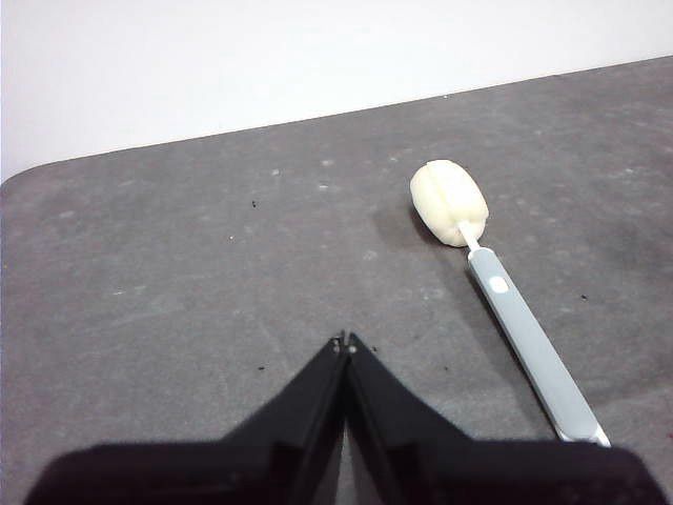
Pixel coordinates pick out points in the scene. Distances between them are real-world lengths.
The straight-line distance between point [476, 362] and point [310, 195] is 28.6 centimetres.
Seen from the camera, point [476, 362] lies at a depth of 28.5 centimetres.
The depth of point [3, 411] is 29.7 centimetres.
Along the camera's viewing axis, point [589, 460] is 5.5 centimetres out.
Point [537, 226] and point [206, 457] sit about 39.8 centimetres from each other.
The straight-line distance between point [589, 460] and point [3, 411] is 34.9 centimetres.
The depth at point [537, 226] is 40.7 centimetres.
